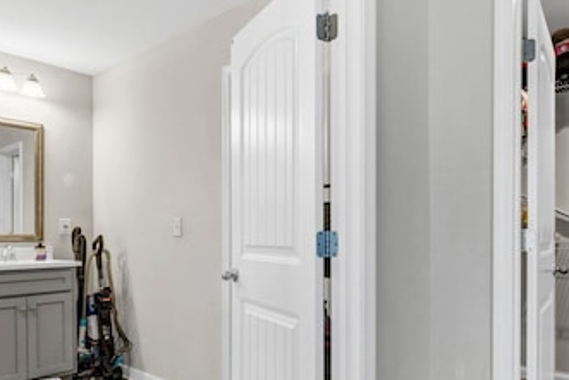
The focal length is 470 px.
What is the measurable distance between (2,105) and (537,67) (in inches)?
140

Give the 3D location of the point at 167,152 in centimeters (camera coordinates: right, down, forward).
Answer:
(-76, -23, 334)

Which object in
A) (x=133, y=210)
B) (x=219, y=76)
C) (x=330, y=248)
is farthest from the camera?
(x=133, y=210)

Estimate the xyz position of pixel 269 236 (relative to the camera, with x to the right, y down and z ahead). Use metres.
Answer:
(-0.05, 0.19, 1.82)

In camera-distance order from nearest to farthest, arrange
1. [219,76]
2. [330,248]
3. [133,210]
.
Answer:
[330,248], [219,76], [133,210]

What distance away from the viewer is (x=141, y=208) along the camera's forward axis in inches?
139

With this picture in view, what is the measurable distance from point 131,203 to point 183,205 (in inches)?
25.5

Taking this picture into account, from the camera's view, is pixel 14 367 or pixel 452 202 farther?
pixel 14 367

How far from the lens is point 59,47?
3.63 meters

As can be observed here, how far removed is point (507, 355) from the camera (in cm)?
154

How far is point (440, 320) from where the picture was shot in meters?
1.74

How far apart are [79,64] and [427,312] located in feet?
11.0

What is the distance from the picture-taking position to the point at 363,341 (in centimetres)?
145

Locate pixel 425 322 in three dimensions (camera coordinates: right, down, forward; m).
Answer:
(0.56, 0.52, 1.74)

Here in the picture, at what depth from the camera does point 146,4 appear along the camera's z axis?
9.78ft

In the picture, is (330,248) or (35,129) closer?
(330,248)

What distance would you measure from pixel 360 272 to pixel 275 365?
0.56 meters

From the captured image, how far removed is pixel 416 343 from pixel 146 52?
286cm

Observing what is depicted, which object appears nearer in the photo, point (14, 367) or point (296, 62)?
point (296, 62)

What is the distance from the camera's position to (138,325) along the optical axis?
11.6ft

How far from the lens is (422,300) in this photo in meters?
1.73

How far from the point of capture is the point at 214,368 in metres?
2.86

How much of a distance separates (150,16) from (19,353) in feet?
7.52
